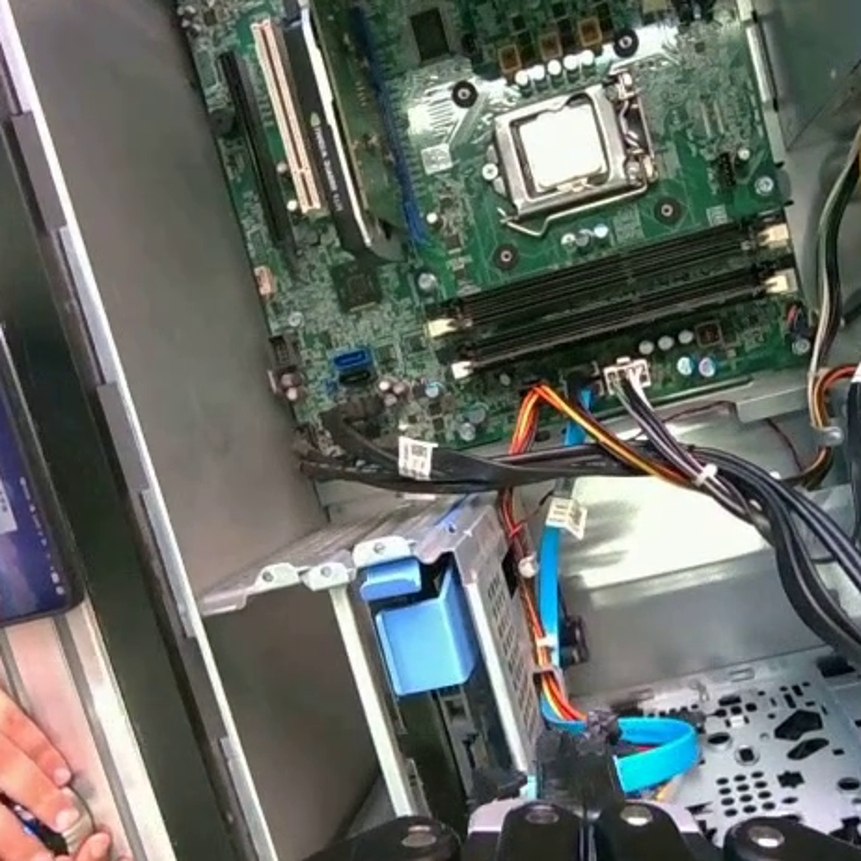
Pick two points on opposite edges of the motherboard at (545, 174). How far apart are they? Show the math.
Real size ≈ 24.3 cm
Opposite edges: (247, 243), (763, 124)
Size in pixels = sqrt((763 - 247)^2 + (243 - 124)^2) = 530 px
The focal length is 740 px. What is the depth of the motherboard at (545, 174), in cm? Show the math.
Distance = focal length * real size / size in pixels = 740 * 24.3 / 530 = 33.9 cm
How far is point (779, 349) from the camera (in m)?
0.331
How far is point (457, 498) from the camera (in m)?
0.329
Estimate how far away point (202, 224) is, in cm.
32.1
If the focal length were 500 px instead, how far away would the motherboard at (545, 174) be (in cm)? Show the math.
Distance = focal length * real size / size in pixels = 500 * 24.3 / 530 = 22.9 cm
